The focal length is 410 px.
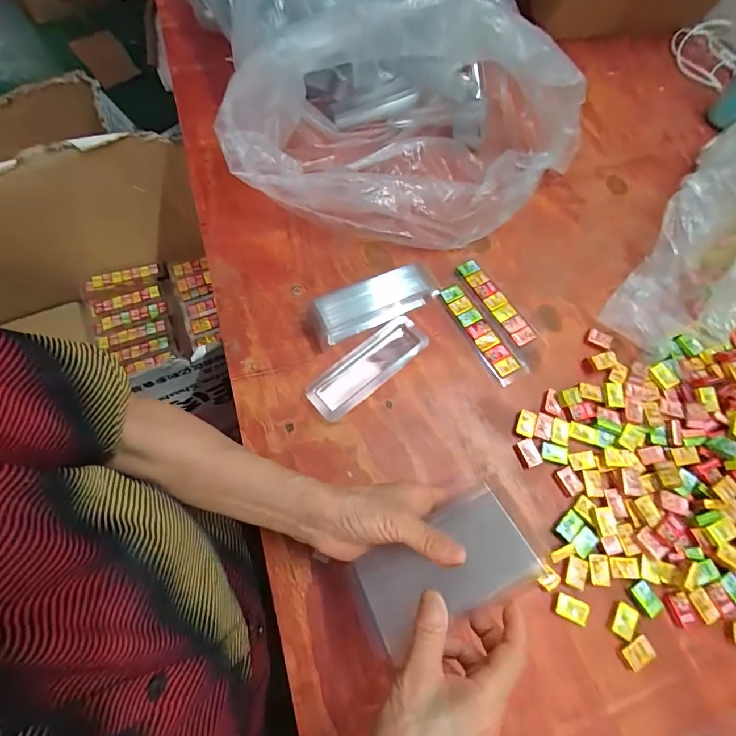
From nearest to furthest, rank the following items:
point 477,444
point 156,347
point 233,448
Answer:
point 233,448, point 477,444, point 156,347

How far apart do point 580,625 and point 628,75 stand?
2.653 feet

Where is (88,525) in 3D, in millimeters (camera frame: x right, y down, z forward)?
(-161, 91, 235)

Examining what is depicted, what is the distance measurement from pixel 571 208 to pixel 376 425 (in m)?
0.400

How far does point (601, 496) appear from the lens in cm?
38.4

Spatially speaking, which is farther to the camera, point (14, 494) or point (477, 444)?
point (477, 444)

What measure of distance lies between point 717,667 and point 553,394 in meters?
0.258

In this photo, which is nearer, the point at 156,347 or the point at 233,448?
the point at 233,448

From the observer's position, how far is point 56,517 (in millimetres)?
215

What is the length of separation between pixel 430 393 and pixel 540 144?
38.4 centimetres

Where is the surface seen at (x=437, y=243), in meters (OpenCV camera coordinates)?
(0.084, -0.150, 0.490)

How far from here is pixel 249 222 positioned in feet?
1.615

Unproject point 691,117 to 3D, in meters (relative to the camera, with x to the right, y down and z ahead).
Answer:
(0.507, -0.391, 0.638)

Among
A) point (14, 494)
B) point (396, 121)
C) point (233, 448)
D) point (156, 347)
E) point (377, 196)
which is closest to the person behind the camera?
point (14, 494)

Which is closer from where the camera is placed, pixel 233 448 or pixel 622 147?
pixel 233 448

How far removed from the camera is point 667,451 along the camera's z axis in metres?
0.402

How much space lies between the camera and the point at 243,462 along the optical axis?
307 mm

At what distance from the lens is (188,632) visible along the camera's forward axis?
0.849 ft

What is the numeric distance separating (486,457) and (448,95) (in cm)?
48.8

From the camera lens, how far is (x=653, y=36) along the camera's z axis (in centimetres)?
69.1

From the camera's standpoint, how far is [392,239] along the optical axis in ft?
1.597

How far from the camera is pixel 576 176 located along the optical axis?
1.823 ft

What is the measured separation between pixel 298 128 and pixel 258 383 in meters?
0.315
